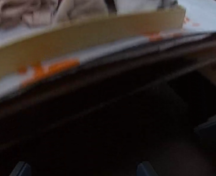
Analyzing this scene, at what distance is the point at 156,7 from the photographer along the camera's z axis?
0.20 metres

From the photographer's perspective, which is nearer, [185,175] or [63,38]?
[63,38]

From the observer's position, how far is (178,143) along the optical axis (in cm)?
27.5

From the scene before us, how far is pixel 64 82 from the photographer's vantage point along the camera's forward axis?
0.13 m

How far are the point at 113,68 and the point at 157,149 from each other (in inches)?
6.78

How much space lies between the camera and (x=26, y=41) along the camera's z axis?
0.12m

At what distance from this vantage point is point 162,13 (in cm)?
18.9

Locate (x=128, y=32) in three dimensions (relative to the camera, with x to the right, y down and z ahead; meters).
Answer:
(0.021, -0.055, 0.177)

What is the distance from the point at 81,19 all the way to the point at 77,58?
3.7 cm

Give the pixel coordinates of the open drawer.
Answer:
(76, 140)

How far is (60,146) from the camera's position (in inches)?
9.98

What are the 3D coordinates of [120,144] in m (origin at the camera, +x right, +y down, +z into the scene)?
(0.021, 0.085, 0.265)

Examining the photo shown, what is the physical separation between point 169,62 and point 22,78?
14.8 centimetres

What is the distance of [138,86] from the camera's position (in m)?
0.19

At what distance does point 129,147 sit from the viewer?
26.3cm

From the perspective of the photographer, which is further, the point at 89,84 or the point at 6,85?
the point at 89,84

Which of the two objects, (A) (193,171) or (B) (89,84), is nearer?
(B) (89,84)

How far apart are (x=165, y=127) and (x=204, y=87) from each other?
103mm
